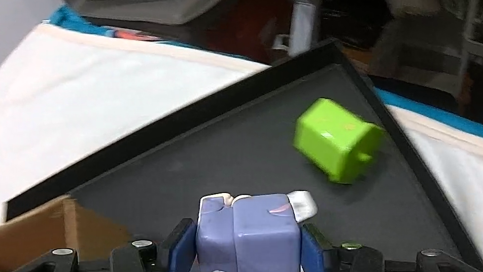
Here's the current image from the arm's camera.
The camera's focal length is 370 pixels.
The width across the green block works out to 6.5 centimetres.
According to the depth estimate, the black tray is 34.6 centimetres from the camera.
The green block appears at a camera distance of 25.8 centimetres.
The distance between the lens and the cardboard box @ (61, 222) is 24.6 centimetres.
